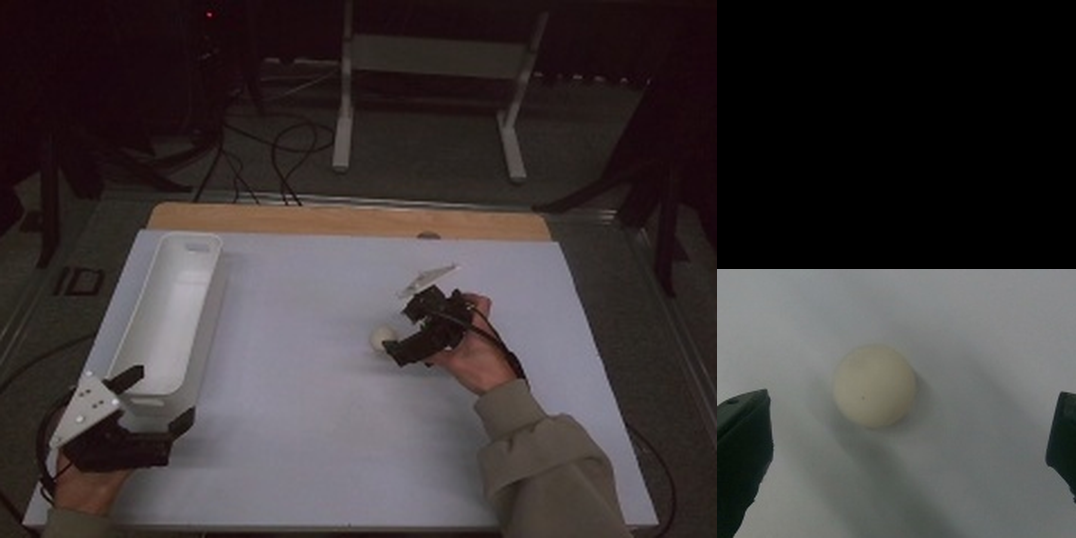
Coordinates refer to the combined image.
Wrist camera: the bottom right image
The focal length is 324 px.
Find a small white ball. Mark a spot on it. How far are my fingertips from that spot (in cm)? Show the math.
Where the fingertips would meet: at (902, 407), depth ≈ 11.2 cm
Small white ball: at (873, 385), depth ≈ 13.9 cm
Ahead = object depth - fingertip depth = 13.9 - 11.2 = 2.7 cm
Right of the fingertips ≈ -1.0 cm
Down from the fingertips ≈ -0.8 cm
Total distance = √(ahead² + right² + down²) = √(2.7² + (-1.0)² + (-0.8)²) = 3.0 cm
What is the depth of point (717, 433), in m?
0.067
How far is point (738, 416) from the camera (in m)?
0.074
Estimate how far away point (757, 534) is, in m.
0.151
